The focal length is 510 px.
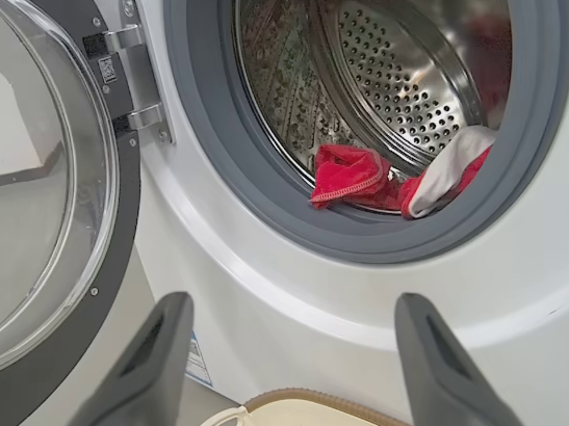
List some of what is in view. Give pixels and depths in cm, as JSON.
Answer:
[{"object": "clothes", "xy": [386, 178], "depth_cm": 53.0}, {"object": "basket", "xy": [279, 396], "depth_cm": 55.0}]

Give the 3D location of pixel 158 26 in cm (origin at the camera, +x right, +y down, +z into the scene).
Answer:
(-11.9, -17.3, 49.4)

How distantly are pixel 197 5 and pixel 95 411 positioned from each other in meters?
0.45

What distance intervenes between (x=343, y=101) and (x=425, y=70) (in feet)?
0.49

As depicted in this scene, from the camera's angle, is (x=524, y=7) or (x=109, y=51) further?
(x=109, y=51)

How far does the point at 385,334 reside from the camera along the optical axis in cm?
47.5

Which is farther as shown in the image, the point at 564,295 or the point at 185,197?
the point at 185,197

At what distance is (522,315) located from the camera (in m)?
0.38

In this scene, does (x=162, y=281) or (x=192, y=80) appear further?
(x=162, y=281)

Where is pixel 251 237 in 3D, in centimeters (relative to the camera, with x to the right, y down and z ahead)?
(-3.7, 2.7, 54.6)

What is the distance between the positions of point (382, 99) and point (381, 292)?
428mm

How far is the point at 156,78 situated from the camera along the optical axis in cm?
52.2

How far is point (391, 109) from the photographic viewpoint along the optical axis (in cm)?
80.6

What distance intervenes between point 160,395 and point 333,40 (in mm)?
810

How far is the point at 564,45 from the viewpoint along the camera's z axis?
11.85 inches

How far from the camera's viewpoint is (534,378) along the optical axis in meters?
0.38

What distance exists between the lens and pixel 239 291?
568 mm

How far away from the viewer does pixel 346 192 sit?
50.8cm
